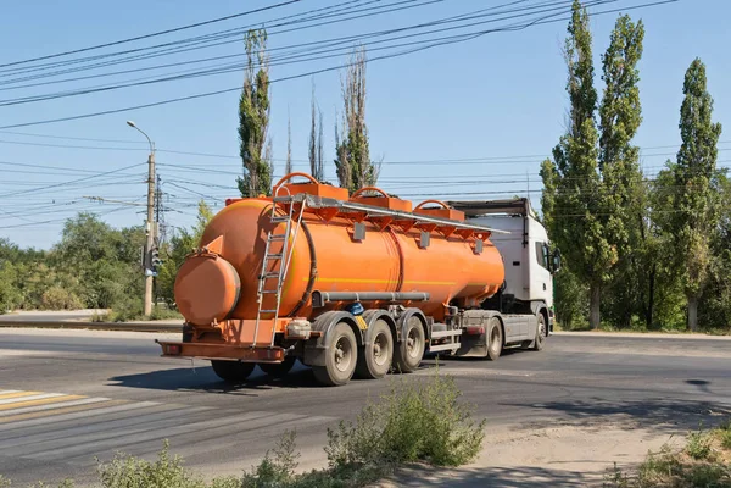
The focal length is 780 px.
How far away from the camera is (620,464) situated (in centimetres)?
762

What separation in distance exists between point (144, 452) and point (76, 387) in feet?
22.3

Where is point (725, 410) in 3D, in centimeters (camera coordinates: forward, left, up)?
(1156, -533, -246)

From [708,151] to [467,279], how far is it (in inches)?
1032

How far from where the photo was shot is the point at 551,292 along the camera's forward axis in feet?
76.7

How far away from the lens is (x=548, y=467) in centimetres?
748

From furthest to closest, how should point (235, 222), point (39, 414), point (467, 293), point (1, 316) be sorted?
1. point (1, 316)
2. point (467, 293)
3. point (235, 222)
4. point (39, 414)

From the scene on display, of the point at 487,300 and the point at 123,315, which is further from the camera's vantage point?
the point at 123,315

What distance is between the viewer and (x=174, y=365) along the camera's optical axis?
18.3 m

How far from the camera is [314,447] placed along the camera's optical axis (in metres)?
8.72

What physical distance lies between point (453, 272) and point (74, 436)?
10.5 meters

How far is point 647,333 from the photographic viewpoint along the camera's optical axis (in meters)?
37.2

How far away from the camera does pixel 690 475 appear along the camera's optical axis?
6.71 m

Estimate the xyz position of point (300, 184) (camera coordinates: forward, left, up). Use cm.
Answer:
(1456, 121, 110)

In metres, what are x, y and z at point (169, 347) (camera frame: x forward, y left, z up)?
(13.77, 3.45, -1.81)

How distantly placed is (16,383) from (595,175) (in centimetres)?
3150

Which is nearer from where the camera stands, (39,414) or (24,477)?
(24,477)

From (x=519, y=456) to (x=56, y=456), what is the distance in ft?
16.0

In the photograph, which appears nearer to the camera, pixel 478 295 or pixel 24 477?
pixel 24 477

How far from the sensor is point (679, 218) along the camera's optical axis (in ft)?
130

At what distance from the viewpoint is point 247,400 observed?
12484 millimetres

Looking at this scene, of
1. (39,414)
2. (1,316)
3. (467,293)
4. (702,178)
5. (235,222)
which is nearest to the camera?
(39,414)

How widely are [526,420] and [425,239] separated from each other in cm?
723
